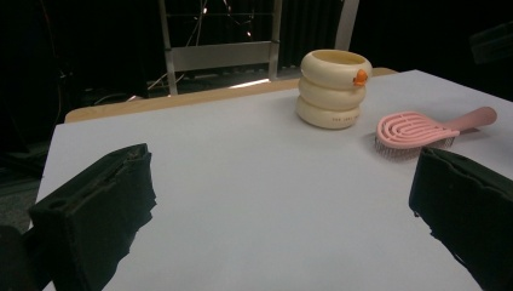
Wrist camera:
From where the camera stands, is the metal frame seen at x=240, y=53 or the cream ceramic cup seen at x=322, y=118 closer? The cream ceramic cup, it seems.
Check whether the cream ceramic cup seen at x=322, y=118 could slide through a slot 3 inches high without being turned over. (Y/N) Y
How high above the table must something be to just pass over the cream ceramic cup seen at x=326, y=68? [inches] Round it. It reaches 4 inches.
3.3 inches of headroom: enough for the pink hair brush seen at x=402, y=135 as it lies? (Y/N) Y
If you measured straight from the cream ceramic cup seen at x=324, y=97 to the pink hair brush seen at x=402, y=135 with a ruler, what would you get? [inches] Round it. About 4 inches.
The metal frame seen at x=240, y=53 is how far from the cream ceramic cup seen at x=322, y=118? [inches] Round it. They're about 63 inches apart.
